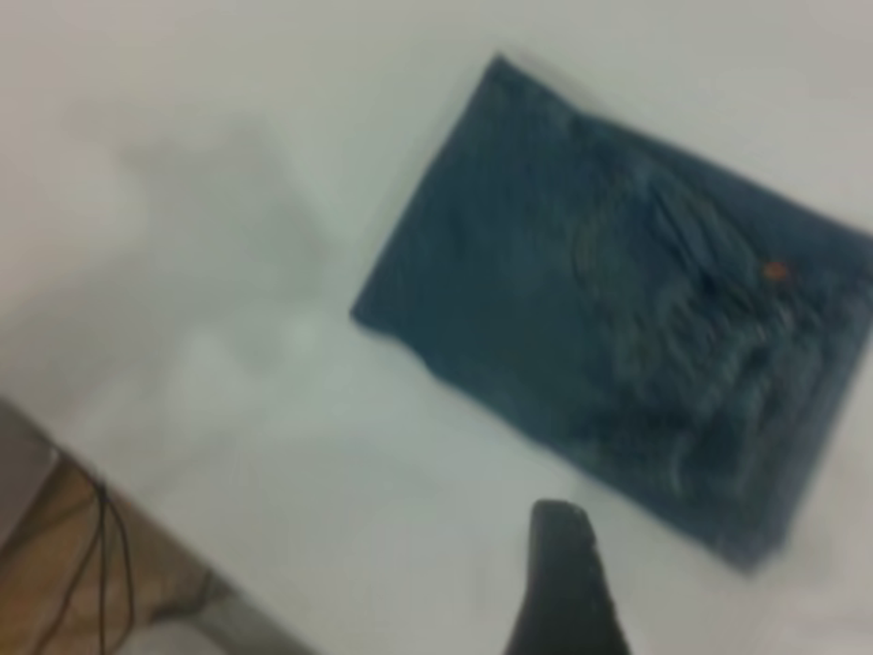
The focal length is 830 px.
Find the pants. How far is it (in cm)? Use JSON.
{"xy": [614, 287], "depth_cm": 48.2}
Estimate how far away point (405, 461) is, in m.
0.506
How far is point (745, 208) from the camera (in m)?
0.484
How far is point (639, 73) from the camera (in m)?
0.512
